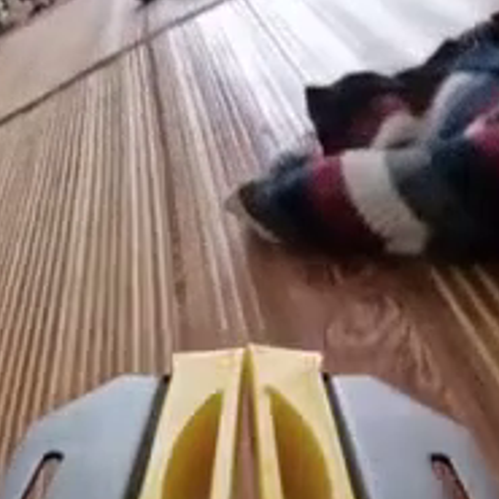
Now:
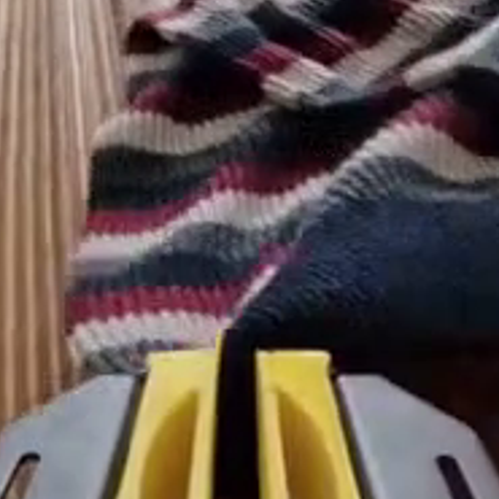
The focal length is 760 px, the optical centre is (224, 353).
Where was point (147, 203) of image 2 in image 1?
hidden
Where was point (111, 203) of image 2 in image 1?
hidden
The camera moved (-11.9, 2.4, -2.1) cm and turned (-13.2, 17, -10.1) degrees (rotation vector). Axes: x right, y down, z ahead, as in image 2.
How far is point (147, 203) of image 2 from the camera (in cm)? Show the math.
Match in image 1: hidden, so can't triangulate
Depth by eye ≈ 46.5 cm
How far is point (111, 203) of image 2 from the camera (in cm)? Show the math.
Match in image 1: hidden, so can't triangulate
Depth by eye ≈ 47.4 cm
